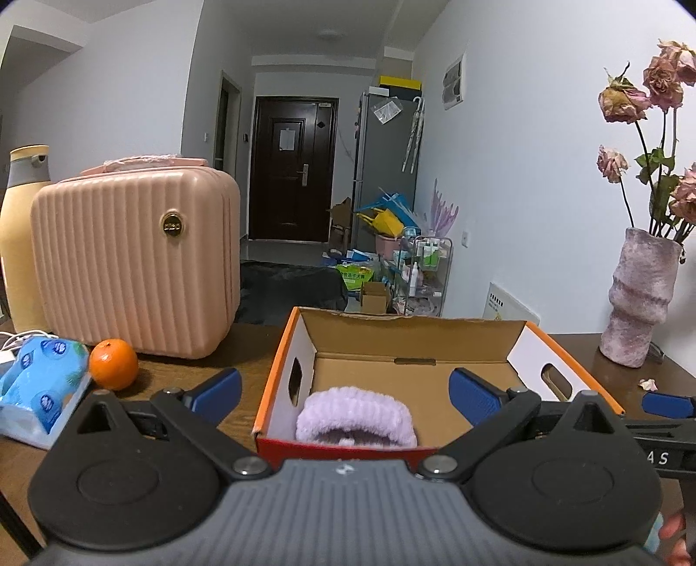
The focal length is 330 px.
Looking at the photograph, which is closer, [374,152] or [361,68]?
[374,152]

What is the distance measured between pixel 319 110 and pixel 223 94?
146.6 centimetres

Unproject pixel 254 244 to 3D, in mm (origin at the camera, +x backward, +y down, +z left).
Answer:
(-4411, -656, 1282)

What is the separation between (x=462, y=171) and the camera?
1769 millimetres

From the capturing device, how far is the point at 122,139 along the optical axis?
6.570 feet

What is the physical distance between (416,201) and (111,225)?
267.1cm

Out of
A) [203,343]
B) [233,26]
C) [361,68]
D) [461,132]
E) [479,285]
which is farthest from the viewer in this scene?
[361,68]

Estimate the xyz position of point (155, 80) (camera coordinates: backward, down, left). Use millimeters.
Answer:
(-1873, -1694, 1535)

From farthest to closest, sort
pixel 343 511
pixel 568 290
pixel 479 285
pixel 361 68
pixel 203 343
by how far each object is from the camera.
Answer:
pixel 361 68 → pixel 479 285 → pixel 568 290 → pixel 203 343 → pixel 343 511

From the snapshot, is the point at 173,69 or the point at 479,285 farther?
the point at 173,69

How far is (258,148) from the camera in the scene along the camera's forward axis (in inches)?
163.19

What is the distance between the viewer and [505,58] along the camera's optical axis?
1.121 m

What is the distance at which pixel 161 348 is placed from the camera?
0.350 m

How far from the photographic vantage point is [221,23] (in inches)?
84.89

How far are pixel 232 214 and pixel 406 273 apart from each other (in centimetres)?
177.9

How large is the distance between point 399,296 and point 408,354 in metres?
1.741

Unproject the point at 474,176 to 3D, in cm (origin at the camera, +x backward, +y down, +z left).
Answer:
(-161.1, -62.3, -70.2)

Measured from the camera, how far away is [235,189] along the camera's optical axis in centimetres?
40.7

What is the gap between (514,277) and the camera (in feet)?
4.019

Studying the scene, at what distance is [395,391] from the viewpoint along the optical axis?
36.5 cm

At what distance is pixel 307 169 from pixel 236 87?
156.7 centimetres

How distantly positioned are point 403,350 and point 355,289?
1.991 meters

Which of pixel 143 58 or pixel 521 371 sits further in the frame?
pixel 143 58
